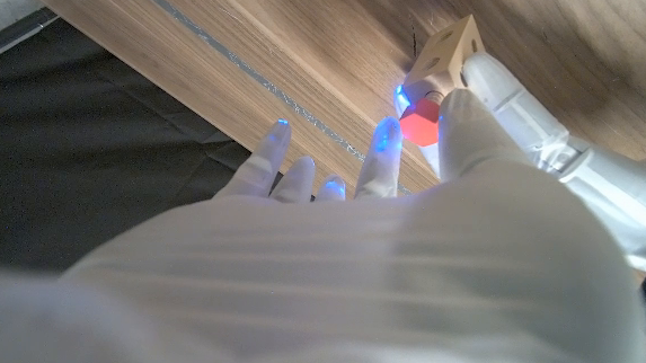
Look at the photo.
* **farther target (pixel x=361, y=122, pixel x=228, y=112):** pixel x=228, y=112
* **pixel x=361, y=122 / pixel x=228, y=112 distance:** 281 mm
* **pixel x=170, y=117 range from camera:** 551 mm
* **closer one (pixel x=206, y=27, pixel x=122, y=197):** pixel x=206, y=27
* **measured depth of pixel x=86, y=129:** 501 mm
* **camera range to pixel x=90, y=152:** 498 mm
* **measured distance pixel x=206, y=27 to pixel x=170, y=117:** 277 mm
* **pixel x=86, y=129 ↔ pixel x=90, y=152 distance:** 44 mm
